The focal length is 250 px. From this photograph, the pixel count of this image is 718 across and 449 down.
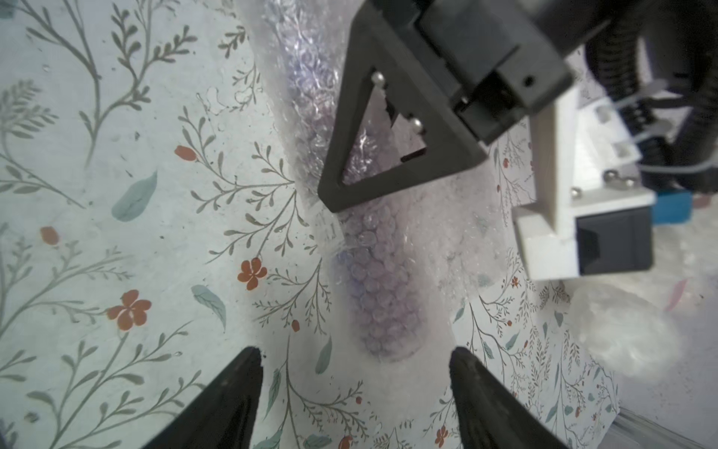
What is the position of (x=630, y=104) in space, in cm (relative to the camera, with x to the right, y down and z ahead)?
(11.3, -4.4, 10.3)

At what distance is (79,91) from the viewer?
0.415 ft

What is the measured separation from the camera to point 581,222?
11.4 cm

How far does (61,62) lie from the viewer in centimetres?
12.3

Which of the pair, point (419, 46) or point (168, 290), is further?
point (168, 290)

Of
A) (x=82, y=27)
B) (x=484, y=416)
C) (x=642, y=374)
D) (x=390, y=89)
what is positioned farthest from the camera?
(x=642, y=374)

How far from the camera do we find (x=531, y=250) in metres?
0.127

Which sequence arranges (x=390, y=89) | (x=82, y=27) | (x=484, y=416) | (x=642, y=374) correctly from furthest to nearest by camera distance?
(x=642, y=374), (x=82, y=27), (x=390, y=89), (x=484, y=416)

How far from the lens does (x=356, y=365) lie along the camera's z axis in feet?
0.686

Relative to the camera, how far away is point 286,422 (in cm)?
18.3

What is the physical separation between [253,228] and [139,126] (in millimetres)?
79

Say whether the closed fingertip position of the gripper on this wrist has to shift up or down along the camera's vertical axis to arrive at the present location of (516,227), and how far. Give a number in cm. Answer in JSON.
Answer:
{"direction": "up", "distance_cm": 4.7}

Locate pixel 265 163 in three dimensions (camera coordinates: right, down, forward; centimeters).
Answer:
(-6.2, -3.6, 17.0)

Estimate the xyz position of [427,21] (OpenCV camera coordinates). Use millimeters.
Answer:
(24, -63, 85)

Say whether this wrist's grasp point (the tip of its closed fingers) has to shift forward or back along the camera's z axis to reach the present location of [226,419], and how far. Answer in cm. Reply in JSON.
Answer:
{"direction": "back", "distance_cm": 2.2}

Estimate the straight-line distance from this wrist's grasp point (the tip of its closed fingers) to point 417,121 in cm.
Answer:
9.0

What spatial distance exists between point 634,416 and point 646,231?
71.8 centimetres

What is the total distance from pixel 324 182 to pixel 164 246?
0.101 metres

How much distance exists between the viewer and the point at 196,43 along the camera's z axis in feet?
0.488

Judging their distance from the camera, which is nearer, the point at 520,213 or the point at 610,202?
the point at 610,202

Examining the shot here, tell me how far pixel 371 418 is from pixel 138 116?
0.862 ft

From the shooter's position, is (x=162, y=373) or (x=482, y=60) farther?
(x=162, y=373)

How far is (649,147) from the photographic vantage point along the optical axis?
104mm

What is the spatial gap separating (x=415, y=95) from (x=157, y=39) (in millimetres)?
151

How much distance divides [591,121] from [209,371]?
0.240 metres

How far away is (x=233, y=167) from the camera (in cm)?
16.1

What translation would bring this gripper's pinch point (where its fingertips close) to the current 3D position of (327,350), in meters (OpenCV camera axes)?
(-0.023, 0.044, 0.101)
